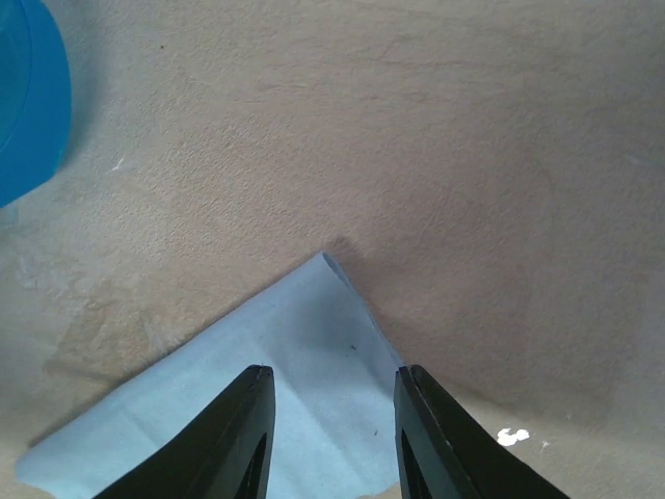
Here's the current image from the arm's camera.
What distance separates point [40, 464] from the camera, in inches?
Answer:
Approximately 5.6 inches.
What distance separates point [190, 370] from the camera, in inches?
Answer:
Approximately 5.0 inches.
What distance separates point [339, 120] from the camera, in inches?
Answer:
Approximately 4.2 inches.
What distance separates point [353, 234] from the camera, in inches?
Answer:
Approximately 4.3 inches.
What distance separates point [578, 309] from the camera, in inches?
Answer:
Approximately 3.9 inches.
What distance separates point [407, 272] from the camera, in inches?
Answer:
Approximately 4.2 inches.
